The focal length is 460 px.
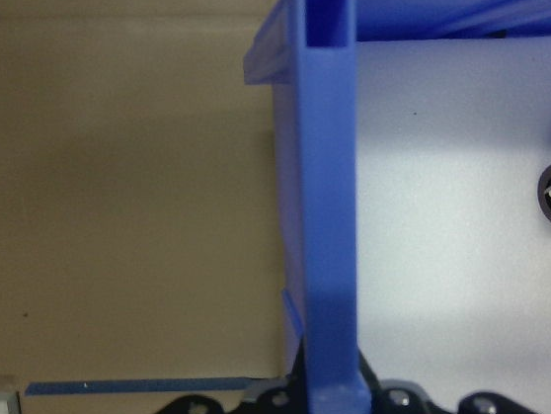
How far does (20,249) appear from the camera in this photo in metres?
0.309

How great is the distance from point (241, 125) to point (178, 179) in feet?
0.177

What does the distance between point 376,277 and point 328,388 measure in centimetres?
15.0

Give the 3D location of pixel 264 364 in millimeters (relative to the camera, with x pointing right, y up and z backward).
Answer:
(-8, -110, -325)

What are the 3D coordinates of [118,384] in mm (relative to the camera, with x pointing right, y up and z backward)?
(-110, -124, -327)

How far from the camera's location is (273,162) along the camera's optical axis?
0.976ft

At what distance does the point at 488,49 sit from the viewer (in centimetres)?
22.9

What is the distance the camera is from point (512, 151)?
23.7 cm

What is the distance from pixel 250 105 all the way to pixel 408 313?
0.159 metres

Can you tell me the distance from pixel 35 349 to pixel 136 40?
0.219 m

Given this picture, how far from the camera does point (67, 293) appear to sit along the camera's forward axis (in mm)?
315

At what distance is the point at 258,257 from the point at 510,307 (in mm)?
157

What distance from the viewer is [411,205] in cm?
24.2

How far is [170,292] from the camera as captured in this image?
0.316 meters

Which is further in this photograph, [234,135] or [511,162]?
[234,135]

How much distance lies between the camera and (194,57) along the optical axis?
28.6 cm

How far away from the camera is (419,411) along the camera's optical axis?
108 millimetres

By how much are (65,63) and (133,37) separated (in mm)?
46

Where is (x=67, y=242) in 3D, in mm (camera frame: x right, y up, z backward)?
(-137, -23, -308)

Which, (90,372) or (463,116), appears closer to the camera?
(463,116)
